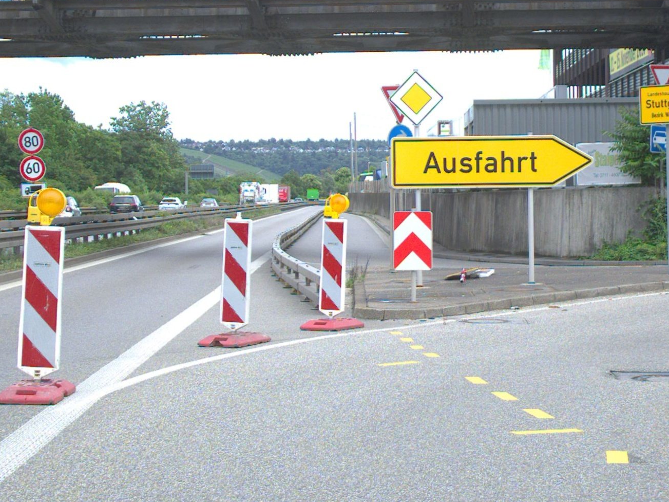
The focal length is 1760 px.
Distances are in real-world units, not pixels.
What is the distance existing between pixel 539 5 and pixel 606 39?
3.46m

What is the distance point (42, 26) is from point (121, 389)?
102ft

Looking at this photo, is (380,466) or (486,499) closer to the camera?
(486,499)

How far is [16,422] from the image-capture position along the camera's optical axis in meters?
12.0

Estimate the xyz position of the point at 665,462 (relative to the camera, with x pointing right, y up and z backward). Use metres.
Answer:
(1.95, -1.23, -10.33)

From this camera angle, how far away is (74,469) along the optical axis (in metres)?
9.89

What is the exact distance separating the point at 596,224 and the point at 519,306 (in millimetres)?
18401

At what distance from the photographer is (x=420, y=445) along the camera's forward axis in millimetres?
10975

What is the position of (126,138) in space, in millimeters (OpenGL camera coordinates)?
(-1534, 824, -12960)

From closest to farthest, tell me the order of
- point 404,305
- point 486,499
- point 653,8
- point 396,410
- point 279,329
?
1. point 486,499
2. point 396,410
3. point 279,329
4. point 404,305
5. point 653,8

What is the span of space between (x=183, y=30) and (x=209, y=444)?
3318 cm

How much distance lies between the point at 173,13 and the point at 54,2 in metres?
4.98

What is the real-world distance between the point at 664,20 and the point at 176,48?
13.5m

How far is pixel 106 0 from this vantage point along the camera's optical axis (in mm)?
42528

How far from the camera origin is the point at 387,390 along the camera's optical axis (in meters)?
14.0

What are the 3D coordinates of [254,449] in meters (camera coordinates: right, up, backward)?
(-0.48, -1.19, -10.67)

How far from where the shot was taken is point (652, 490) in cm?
926

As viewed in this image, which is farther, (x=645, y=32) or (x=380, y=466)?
(x=645, y=32)

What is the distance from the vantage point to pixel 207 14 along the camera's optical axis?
45.2m

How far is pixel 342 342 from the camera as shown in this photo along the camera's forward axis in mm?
18239

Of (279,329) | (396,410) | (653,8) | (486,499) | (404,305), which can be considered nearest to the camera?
(486,499)

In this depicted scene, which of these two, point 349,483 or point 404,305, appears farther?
point 404,305

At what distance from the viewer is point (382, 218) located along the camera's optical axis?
2001 cm
